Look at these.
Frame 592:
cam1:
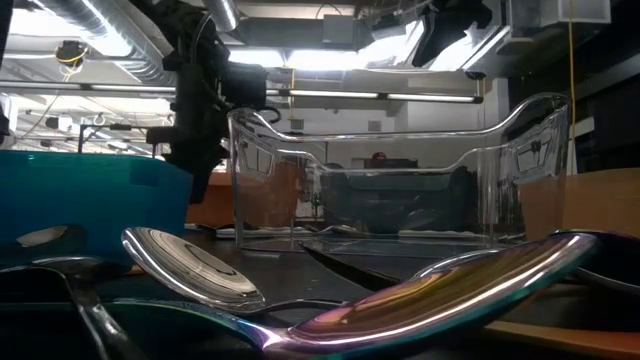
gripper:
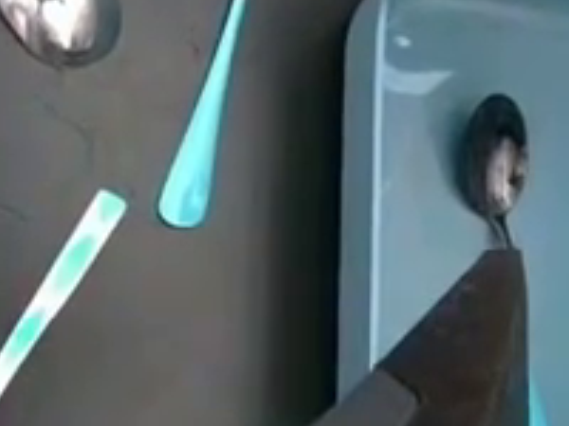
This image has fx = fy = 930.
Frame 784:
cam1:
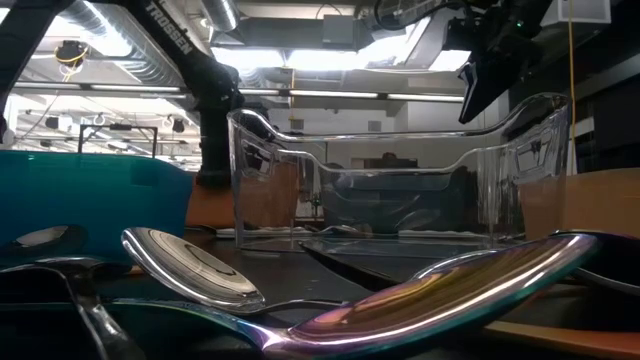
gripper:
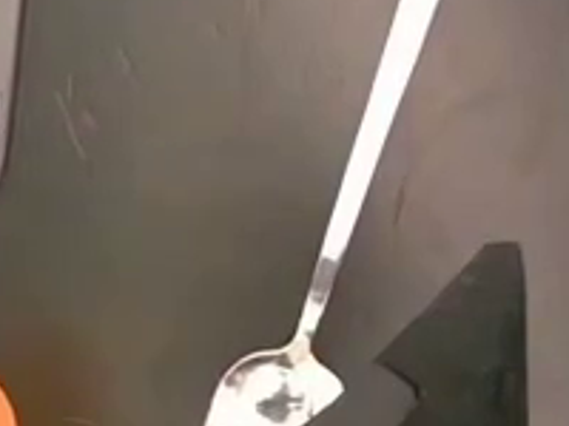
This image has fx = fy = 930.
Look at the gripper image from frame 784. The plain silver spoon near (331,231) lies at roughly 10.7 inches from the camera.
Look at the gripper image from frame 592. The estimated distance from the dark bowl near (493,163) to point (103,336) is 6.5 inches.
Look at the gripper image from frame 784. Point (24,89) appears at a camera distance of 10.9 inches.
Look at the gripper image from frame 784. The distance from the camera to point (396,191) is 10.7 inches.
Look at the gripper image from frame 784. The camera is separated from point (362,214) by 10.7 inches.
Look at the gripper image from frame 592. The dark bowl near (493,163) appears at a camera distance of 15.1 inches.
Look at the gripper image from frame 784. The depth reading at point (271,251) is 10.7 inches.
